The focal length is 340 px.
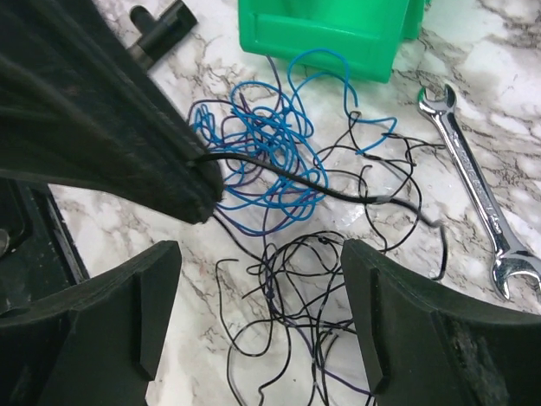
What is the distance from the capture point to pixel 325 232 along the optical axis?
0.757 ft

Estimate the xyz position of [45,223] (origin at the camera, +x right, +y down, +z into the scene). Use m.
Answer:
(-0.219, 0.020, 0.330)

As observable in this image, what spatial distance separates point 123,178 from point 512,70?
0.843ft

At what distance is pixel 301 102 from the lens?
10.64 inches

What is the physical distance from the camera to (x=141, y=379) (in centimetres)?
10.7

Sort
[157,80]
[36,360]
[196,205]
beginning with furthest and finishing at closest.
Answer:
[157,80]
[196,205]
[36,360]

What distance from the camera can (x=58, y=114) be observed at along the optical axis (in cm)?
7.2

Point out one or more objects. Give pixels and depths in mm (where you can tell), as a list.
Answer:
- silver wrench (479, 203): 207 mm
- cables (282, 204)
- green bin (332, 29): 224 mm

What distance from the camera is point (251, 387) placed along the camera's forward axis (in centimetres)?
22.6

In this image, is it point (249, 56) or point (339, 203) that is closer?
point (339, 203)

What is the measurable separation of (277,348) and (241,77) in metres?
0.22

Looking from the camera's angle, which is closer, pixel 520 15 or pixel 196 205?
pixel 196 205

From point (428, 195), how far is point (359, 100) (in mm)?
87

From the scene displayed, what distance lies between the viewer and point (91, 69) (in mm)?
69

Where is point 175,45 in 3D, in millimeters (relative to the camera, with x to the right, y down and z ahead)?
(-94, -155, 333)

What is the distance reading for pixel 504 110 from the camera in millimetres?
219

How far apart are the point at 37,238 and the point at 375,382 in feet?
1.11

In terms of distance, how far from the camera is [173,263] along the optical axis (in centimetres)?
13.9
